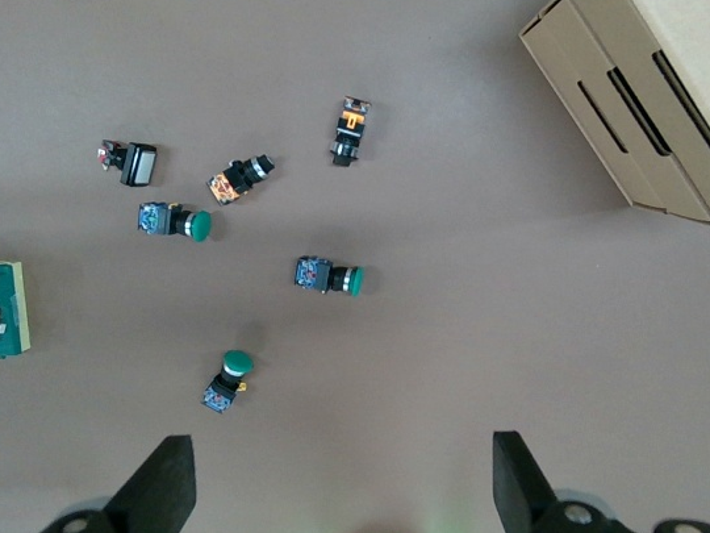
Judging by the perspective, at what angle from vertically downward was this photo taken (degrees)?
Around 14 degrees.
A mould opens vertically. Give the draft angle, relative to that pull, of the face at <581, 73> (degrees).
Around 1 degree.
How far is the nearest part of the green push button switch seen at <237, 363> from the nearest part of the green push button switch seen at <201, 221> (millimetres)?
Around 146 millimeters.
